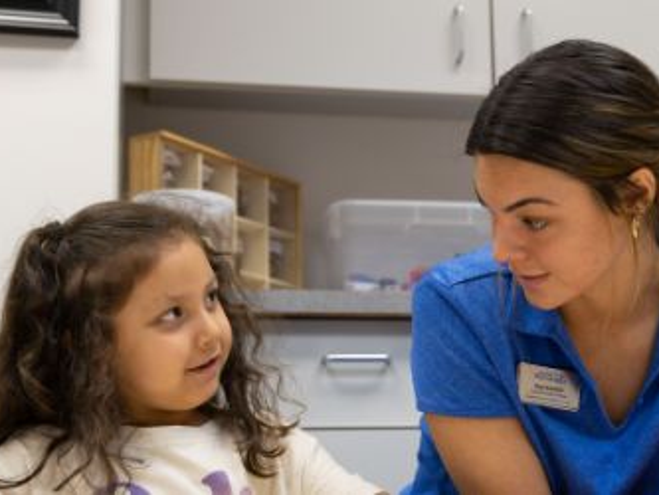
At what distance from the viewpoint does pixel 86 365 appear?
3.75ft

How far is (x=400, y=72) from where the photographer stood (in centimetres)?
234

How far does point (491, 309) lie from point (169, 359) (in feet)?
1.13

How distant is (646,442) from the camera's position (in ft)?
3.74

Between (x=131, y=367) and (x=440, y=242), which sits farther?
(x=440, y=242)

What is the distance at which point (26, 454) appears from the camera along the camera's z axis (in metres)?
1.11

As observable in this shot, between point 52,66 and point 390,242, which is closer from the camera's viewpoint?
point 52,66

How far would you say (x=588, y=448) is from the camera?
1153 mm

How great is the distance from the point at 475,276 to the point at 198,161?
3.55ft

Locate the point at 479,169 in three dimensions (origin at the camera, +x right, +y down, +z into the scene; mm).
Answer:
(150, -78, 1092)

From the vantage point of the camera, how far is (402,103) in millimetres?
2526

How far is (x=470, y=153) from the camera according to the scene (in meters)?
1.11

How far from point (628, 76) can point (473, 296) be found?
0.95ft

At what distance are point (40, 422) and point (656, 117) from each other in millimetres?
703

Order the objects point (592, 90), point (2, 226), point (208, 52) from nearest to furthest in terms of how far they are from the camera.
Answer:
1. point (592, 90)
2. point (2, 226)
3. point (208, 52)

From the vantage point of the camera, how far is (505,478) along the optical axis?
116cm

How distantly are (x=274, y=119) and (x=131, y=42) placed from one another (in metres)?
0.44

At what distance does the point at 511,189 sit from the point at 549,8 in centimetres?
144

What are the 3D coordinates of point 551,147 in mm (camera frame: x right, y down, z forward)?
(209, -94, 1030)

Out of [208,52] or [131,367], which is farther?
[208,52]

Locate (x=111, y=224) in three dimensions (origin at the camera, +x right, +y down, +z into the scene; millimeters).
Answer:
(-233, -24, 1195)

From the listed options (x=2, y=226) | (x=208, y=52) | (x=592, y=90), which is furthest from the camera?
(x=208, y=52)

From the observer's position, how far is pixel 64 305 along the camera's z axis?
3.83 feet
